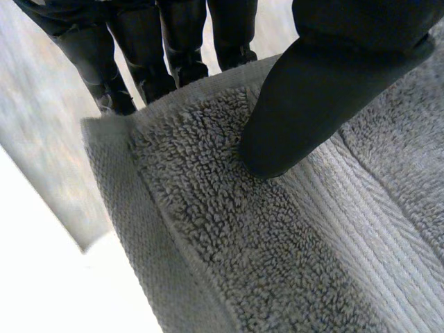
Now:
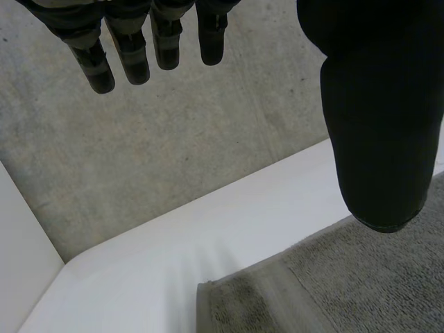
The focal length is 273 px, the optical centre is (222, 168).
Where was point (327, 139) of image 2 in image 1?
hidden
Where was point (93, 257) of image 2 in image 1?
[113, 246]
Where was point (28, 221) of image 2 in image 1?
[46, 216]
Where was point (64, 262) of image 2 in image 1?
[84, 251]
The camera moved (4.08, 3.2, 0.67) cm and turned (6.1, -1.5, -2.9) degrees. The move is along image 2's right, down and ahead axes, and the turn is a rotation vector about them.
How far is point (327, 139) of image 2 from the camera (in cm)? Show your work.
Same point in image 1: hidden, so can't triangulate
Depth ≈ 72.2 cm
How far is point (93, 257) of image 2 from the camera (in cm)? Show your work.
Same point in image 1: (113, 246)
Lens distortion: small
Without the rotation = (113, 246) rotated by (-6.1, 1.5, 2.9) degrees = (113, 272)
Disparity in x = 113 - 93 = 20 px
Pixels from centre = 113 - 222 = -109 px
Depth = (focal length · move right - pixels from centre · move ahead) / disparity = (273 · 4.08 - (-109) · 0.67) / 20 = (1113.84 - (-73.03)) / 20 = 1186.87 / 20 = 59.3 cm
